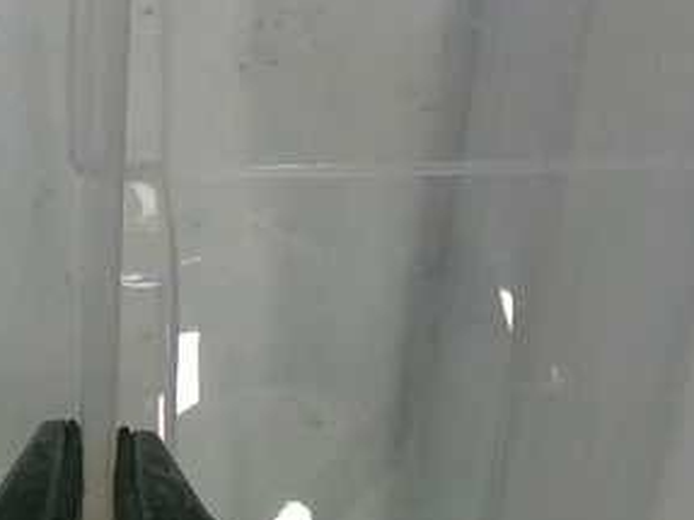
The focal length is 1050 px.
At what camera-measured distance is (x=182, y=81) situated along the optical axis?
31.3cm

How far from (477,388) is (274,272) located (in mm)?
86

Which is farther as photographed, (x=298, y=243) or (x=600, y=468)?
(x=600, y=468)

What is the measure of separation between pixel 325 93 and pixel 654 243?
12.5 centimetres

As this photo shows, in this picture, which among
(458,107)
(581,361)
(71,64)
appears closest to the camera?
(71,64)

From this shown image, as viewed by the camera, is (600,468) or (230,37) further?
(600,468)

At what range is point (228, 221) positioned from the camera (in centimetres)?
33.3

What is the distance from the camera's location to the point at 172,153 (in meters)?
0.32

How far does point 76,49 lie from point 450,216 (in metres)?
0.13

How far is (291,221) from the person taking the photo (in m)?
0.34

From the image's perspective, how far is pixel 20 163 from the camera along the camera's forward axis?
1.017ft

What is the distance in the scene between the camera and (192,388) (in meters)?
0.35

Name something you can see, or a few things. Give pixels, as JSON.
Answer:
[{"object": "clear plastic compartmented organiser", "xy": [550, 230]}]

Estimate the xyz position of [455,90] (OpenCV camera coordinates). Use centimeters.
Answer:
(3.1, -5.1, 33.5)

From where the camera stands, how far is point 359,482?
0.38m

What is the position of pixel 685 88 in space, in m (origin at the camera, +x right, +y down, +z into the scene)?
(0.101, -0.052, 0.356)

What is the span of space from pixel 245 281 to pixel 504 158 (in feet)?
0.29

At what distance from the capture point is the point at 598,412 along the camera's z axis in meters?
0.40
